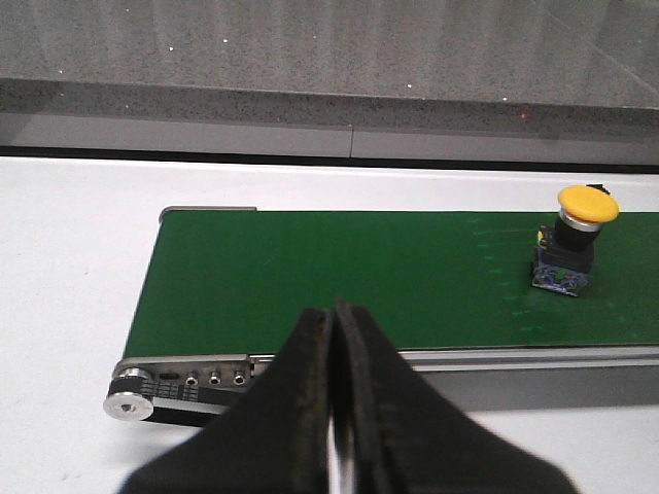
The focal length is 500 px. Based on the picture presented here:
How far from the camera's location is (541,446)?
0.353m

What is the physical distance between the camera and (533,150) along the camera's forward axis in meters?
0.634

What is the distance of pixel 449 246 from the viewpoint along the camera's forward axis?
0.410 meters

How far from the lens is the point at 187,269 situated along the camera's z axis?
37.1 centimetres

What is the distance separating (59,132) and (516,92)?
53.4cm

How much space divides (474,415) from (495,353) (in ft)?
0.207

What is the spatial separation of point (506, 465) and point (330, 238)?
35.0 centimetres

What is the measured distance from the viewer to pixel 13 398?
0.354 m

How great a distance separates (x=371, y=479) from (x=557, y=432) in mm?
352

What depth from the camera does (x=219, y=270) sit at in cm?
37.3

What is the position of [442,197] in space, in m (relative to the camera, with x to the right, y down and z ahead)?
(0.130, -0.032, 0.589)

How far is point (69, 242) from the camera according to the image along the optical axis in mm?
482

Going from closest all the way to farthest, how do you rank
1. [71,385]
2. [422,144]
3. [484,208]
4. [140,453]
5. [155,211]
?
1. [140,453]
2. [71,385]
3. [155,211]
4. [484,208]
5. [422,144]

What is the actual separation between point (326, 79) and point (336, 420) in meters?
0.527

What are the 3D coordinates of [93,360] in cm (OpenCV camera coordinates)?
(-17.8, 10.3, 38.3)

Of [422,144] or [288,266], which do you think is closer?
[288,266]

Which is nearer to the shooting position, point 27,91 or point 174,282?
point 174,282

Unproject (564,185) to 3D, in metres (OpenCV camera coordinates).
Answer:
(0.288, -0.047, 0.624)

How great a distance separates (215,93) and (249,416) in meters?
0.529

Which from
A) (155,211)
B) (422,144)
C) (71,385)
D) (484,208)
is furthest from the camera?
(422,144)

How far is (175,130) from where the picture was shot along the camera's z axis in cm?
58.9

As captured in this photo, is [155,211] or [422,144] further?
[422,144]

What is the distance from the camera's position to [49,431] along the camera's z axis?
0.338 metres
